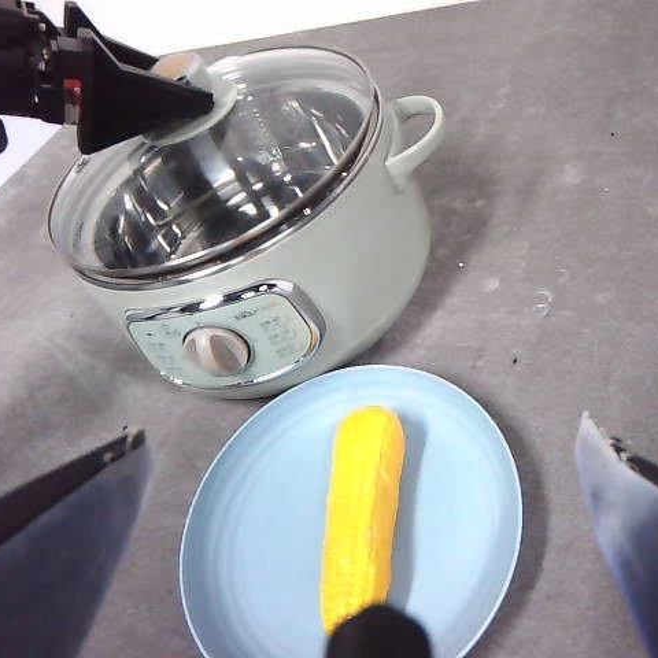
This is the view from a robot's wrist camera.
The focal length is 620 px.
Q: If this photo were mirrored left-to-right, would the corn then appear to the left of the lid?
A: yes
Q: Which side of the lid, right or left from the camera's view, can a gripper come in from sideways with no risk of bumping the corn?
A: left
